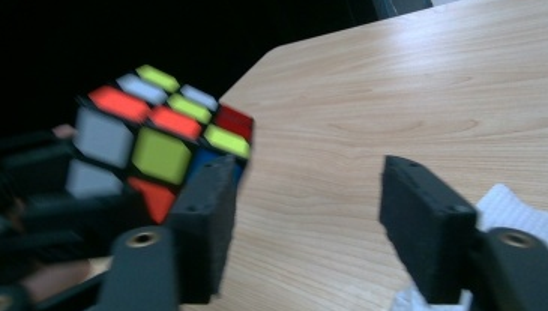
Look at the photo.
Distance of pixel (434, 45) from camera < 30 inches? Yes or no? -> yes
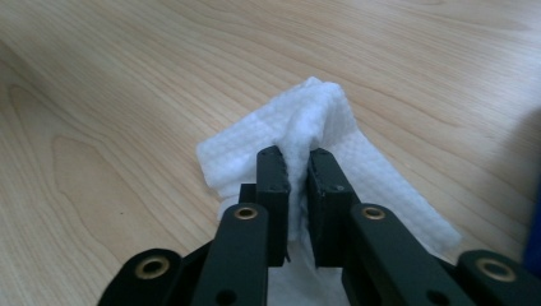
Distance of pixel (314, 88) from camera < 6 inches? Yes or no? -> yes
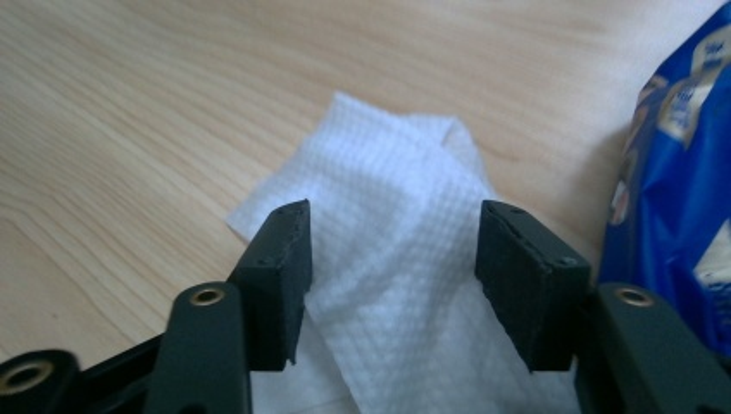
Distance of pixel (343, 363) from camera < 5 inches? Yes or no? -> yes
